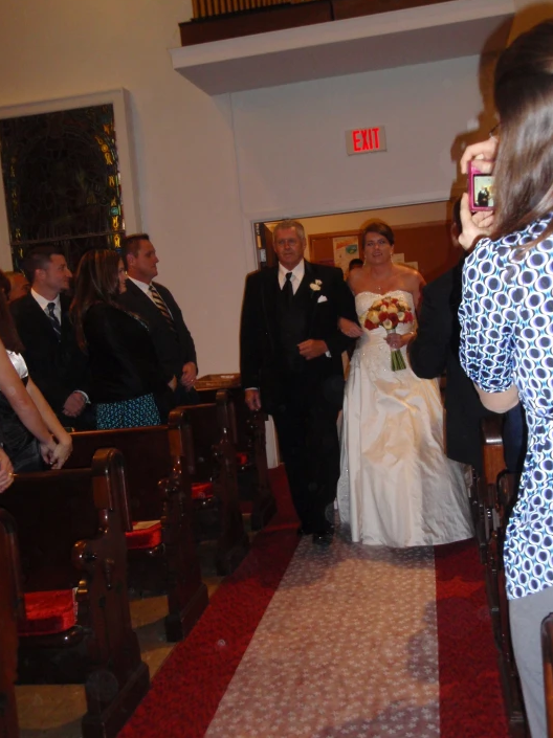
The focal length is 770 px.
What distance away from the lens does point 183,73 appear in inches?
269

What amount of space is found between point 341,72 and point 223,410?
3.98 meters

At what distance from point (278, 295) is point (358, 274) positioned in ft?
2.77

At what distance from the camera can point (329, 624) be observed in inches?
146

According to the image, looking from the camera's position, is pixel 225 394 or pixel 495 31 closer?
pixel 225 394

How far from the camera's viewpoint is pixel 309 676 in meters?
3.21

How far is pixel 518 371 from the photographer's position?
127 centimetres

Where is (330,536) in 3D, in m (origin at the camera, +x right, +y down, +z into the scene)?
(0.35, 1.07, 4.91)

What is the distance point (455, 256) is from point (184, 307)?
332cm

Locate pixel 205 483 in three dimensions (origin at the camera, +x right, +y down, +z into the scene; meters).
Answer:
(-0.45, 0.73, 4.93)

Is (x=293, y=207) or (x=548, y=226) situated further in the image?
(x=293, y=207)

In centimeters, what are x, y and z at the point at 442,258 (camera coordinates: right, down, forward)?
(223, -149, 1030)

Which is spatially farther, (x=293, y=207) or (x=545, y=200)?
(x=293, y=207)

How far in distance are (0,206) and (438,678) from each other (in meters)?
6.40

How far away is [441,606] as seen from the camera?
12.4ft

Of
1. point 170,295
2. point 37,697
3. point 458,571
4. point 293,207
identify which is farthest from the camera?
point 293,207

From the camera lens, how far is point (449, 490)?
15.3 feet

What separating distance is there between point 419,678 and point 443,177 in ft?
16.9

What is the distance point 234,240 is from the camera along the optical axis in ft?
24.7

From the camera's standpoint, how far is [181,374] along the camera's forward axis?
17.8ft

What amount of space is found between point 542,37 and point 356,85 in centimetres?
634

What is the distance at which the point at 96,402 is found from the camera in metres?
4.59

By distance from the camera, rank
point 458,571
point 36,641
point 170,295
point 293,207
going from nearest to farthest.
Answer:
1. point 36,641
2. point 458,571
3. point 170,295
4. point 293,207
